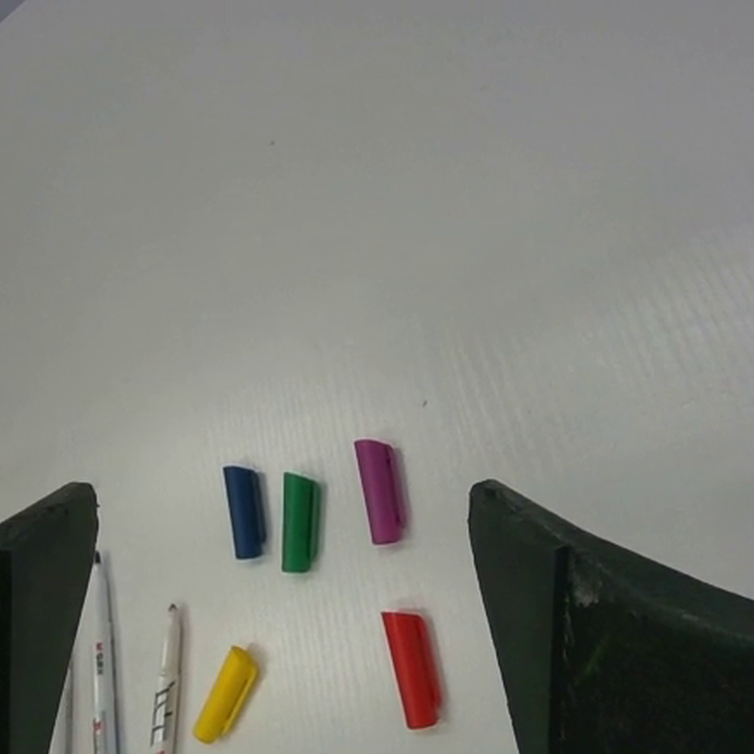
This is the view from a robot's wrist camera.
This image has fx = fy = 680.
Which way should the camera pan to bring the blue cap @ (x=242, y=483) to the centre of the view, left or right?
left
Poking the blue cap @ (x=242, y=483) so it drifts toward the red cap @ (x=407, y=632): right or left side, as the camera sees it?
left
